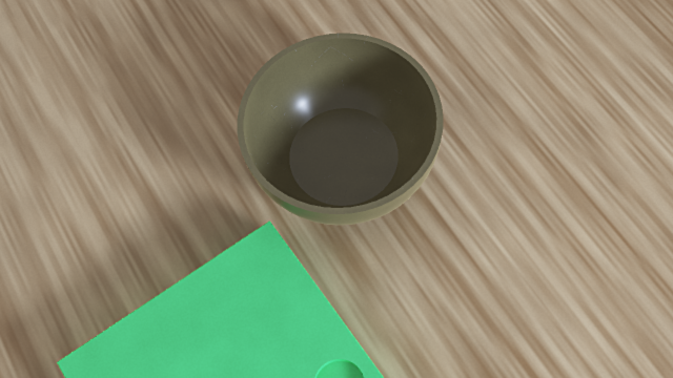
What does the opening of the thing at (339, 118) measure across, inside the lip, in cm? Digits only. 8.8
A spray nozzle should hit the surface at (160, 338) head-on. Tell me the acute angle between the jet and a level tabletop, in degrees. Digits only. 90
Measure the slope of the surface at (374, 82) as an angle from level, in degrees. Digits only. 59
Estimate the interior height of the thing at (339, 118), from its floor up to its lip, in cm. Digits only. 3.7
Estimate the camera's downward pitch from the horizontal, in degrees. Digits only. 66
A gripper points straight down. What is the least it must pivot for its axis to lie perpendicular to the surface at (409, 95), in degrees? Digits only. 68
